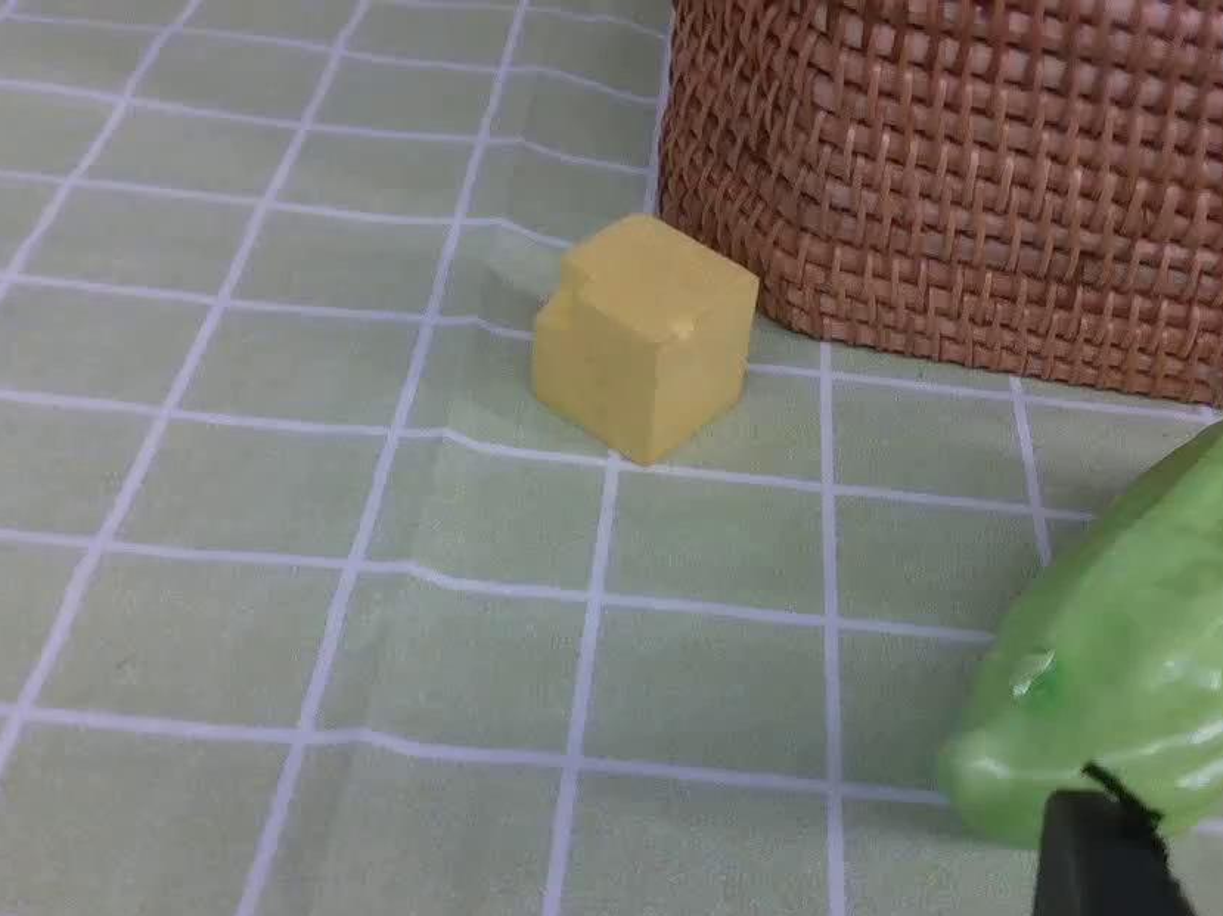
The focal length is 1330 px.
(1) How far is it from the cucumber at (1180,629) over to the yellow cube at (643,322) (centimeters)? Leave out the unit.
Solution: 12.0
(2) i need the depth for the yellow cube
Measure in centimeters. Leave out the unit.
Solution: 27.0
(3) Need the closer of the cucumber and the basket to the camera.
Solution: cucumber
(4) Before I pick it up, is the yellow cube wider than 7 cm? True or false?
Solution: False.
